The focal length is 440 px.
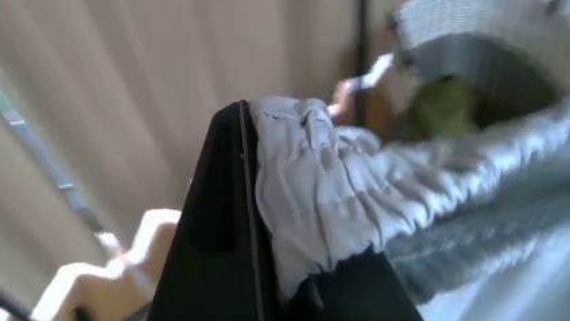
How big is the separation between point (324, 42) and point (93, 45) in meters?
0.588

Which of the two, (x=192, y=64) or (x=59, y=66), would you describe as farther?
(x=192, y=64)

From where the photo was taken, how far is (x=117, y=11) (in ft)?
2.376

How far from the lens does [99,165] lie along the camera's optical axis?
2.950 feet

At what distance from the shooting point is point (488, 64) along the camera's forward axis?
1.117 m

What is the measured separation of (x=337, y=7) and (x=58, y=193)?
0.770 metres

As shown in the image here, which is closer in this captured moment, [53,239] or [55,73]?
[55,73]

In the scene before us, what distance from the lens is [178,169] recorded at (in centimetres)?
105.9

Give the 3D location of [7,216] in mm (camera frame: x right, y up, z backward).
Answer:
(-557, -114, -818)

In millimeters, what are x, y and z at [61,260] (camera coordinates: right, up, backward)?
(-532, -241, -993)

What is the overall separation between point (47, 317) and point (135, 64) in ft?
2.219

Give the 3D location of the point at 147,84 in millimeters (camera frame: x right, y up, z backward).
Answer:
(-279, 155, -856)

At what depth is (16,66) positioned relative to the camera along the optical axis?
2.189 feet

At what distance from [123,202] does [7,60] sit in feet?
1.482

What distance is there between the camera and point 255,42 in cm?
97.6

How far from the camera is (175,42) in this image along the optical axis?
84.0 cm

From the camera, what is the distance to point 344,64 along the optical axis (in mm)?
1221

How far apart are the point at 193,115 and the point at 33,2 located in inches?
16.92

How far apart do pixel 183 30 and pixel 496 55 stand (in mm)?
740

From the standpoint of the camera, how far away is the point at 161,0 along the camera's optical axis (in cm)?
76.4
